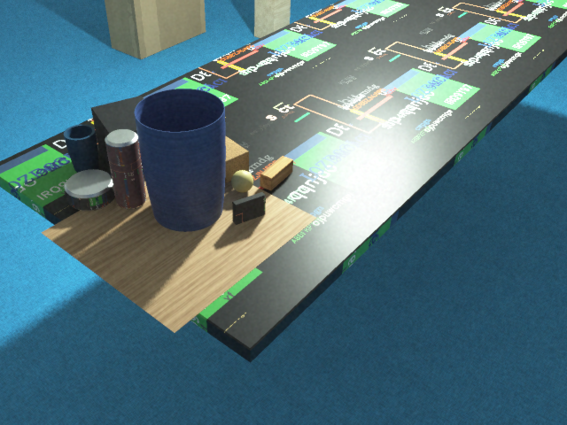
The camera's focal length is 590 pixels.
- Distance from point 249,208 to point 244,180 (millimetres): 73 millimeters
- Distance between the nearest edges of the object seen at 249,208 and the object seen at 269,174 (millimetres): 62 millimeters
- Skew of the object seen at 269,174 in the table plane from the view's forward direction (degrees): 31 deg
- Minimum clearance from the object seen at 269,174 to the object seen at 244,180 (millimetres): 14 millimeters
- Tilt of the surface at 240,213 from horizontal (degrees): 90 deg
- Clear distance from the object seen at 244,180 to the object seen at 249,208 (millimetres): 50 millimeters
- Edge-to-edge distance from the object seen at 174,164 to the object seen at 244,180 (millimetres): 26 millimeters
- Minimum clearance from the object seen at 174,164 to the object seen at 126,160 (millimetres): 10 millimeters
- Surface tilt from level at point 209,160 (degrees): 89 deg
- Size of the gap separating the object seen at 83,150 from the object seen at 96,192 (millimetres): 33 millimeters
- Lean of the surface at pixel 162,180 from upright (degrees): 2 deg
